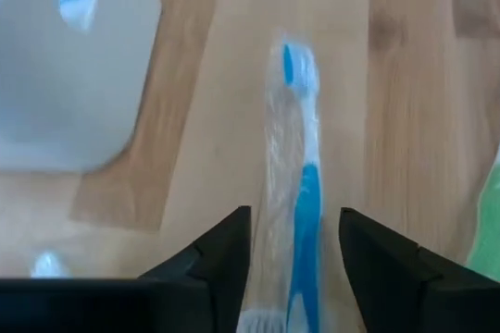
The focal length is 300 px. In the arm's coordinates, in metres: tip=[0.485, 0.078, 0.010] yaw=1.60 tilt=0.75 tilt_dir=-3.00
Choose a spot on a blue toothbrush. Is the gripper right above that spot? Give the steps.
Blue toothbrush: at (305, 231)
Spot straight below the gripper: (297, 228)
Error right in the picture: about 0.003 m
Error up in the picture: about -0.001 m
Picture right, in the arm's axes = (cos(yaw), sin(yaw)) = (cos(1.60), sin(1.60)) = (-0.029, 1.000)
Picture up, in the arm's axes = (-sin(yaw), cos(yaw)) = (-1.000, -0.029)
Move = error right * picture right + error up * picture up = 0.003 * (-0.029, 1.000) + (-0.001) * (-1.000, -0.029) = (0.001, 0.003) m
Goal = tip + move = (0.485, 0.078) + (0.001, 0.003) = (0.486, 0.081) m
Length of the move = sqrt(0.001^2 + 0.003^2) = 0.003 m
Lined up (within 0.02 m)? 0.003 < 0.02, so yes
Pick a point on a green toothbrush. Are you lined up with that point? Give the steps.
Green toothbrush: at (499, 199)
Spot straight below the gripper: (297, 228)
Error right in the picture: about 0.083 m
Error up in the picture: about 0.011 m
Picture right, in the arm's axes = (cos(yaw), sin(yaw)) = (cos(1.60), sin(1.60)) = (-0.029, 1.000)
Picture up, in the arm's axes = (-sin(yaw), cos(yaw)) = (-1.000, -0.029)
Move = error right * picture right + error up * picture up = 0.083 * (-0.029, 1.000) + 0.011 * (-1.000, -0.029) = (-0.013, 0.083) m
Goal = tip + move = (0.485, 0.078) + (-0.013, 0.083) = (0.472, 0.161) m
Length of the move = sqrt((-0.013)^2 + 0.083^2) = 0.084 m
Lined up (within 0.02 m)? 0.084 >= 0.02, so no
